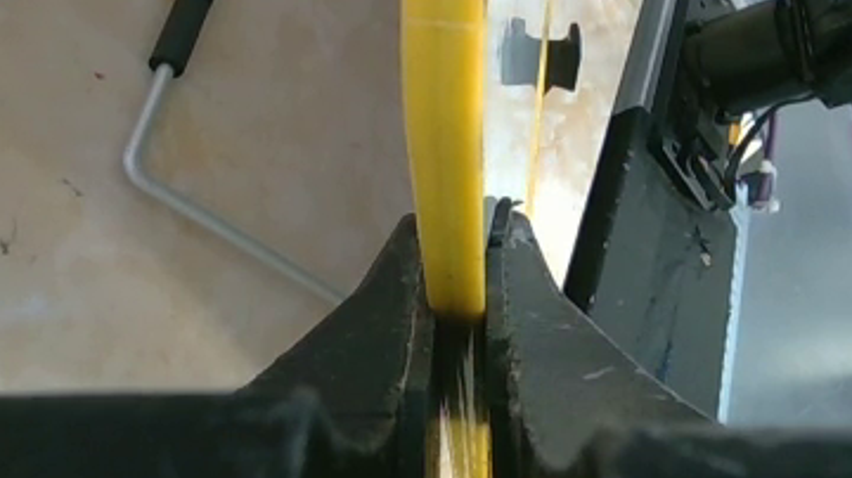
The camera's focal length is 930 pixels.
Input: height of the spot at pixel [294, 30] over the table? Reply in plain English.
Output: It's 0.0 inches up.
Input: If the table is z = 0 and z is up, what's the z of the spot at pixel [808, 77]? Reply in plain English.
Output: Its height is 3.0 inches.
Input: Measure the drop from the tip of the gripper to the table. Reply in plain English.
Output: The tips are 4.9 inches up.
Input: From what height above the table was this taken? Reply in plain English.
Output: The camera is at 8.5 inches.
